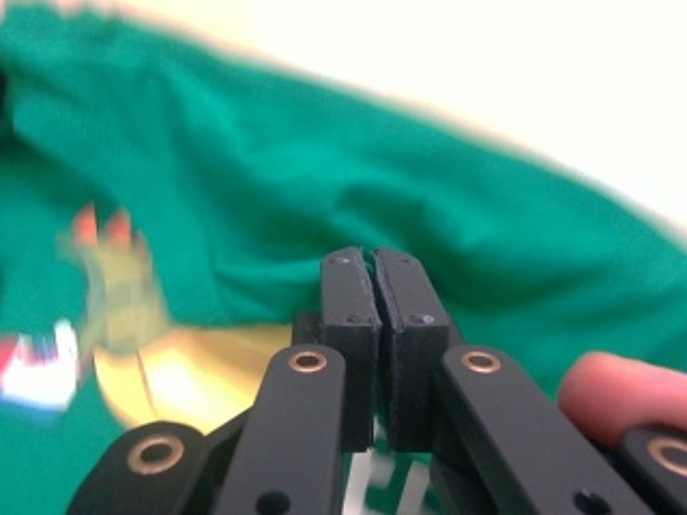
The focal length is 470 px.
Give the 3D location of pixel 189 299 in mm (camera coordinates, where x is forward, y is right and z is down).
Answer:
(146, -48, 13)

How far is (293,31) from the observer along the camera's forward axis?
278 millimetres

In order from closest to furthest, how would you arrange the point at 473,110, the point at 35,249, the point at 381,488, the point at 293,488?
1. the point at 293,488
2. the point at 381,488
3. the point at 35,249
4. the point at 473,110

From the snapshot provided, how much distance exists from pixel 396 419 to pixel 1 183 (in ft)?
0.63

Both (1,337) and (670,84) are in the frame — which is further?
(670,84)

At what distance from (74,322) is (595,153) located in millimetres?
218

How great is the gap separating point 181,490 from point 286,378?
0.02 m

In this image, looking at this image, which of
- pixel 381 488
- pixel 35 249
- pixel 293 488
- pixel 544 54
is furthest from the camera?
pixel 544 54

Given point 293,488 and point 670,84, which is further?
point 670,84

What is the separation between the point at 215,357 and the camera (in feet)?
0.46

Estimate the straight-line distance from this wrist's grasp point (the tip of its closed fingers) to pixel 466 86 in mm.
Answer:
166

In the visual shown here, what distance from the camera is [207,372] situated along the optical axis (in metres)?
0.14

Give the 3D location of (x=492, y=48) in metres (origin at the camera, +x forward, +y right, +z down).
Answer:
(0.260, 0.082, -0.116)

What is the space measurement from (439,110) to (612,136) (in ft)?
0.26

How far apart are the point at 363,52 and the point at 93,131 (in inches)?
6.05

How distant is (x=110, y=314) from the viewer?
156mm

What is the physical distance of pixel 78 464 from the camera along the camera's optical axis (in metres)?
0.12

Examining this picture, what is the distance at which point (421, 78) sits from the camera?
9.58 inches

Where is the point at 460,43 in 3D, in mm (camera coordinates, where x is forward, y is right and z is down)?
(264, 66, -120)

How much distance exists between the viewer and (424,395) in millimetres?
77

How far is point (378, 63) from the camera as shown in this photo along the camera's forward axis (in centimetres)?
25.3

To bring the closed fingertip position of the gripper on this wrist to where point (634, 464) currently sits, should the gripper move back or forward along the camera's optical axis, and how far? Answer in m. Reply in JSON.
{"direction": "back", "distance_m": 0.059}

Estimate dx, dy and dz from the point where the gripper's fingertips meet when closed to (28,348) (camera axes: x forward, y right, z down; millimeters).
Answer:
(34, -107, 23)

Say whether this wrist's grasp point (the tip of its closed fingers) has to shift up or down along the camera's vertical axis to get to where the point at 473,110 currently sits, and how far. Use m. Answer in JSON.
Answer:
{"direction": "up", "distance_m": 0.077}

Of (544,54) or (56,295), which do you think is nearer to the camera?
(56,295)

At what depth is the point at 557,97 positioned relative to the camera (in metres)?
0.23

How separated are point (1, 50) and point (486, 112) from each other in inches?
8.09
